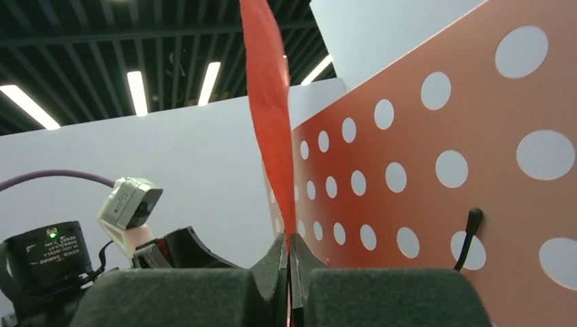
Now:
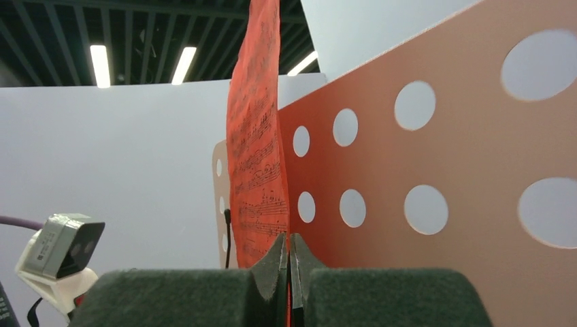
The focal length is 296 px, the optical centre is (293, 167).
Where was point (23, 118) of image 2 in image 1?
[98, 146]
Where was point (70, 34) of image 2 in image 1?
[110, 65]
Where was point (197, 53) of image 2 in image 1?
[221, 67]
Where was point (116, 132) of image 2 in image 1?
[168, 150]
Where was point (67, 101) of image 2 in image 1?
[128, 128]
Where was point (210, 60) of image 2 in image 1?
[234, 72]
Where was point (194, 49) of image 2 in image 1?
[218, 64]
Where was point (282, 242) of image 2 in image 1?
on the gripper
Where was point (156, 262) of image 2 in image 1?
hidden
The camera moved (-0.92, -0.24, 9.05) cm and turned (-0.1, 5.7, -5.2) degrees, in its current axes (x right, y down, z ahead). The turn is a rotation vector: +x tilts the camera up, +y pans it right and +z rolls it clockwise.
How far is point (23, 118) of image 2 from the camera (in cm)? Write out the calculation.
In image 1: (98, 146)
Lens distortion: small
With the camera's turn undone = (98, 146) rotated by (0.1, -5.7, 5.2) degrees = (56, 124)
Parallax in x = 56 - 23 = 33 px
Pixels from centre = 56 - 293 = -237 px
Depth = (focal length * move right - pixels from centre * move ahead) / parallax = (296 * (-0.92) - (-237) * 9.05) / 33 = (-272.32 - (-2144.85)) / 33 = 1872.53 / 33 = 56.7 cm
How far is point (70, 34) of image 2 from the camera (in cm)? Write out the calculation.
In image 1: (110, 65)
Lens distortion: small
With the camera's turn undone = (110, 65) rotated by (0.1, -5.7, 5.2) degrees = (77, 39)
Parallax in x = 77 - 70 = 7 px, too small to triangulate
Depth: about 212.4 cm
